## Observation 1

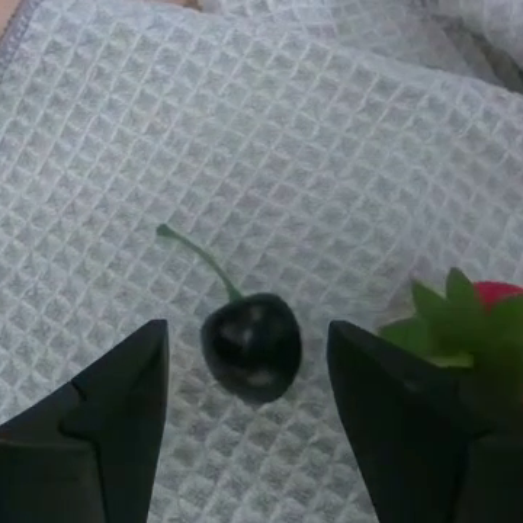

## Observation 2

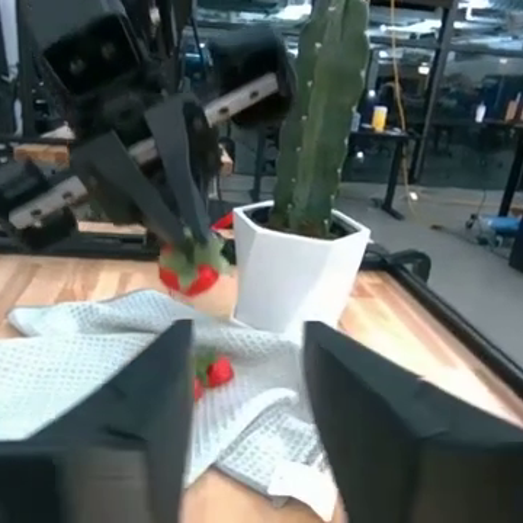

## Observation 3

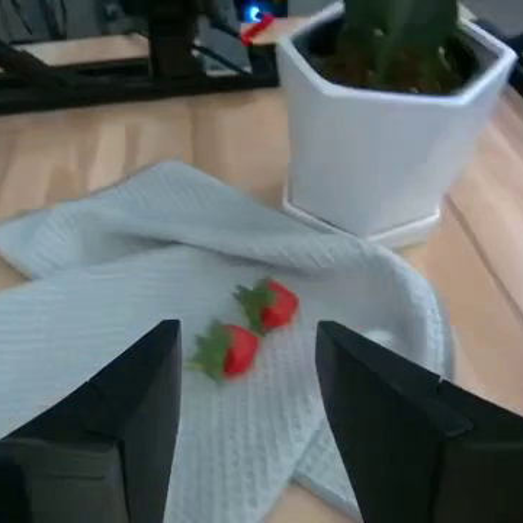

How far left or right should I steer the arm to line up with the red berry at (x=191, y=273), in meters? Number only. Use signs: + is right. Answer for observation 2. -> -0.023
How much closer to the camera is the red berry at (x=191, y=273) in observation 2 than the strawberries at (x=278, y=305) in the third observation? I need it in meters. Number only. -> 0.070
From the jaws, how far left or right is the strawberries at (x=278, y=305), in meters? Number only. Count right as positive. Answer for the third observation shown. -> 0.030
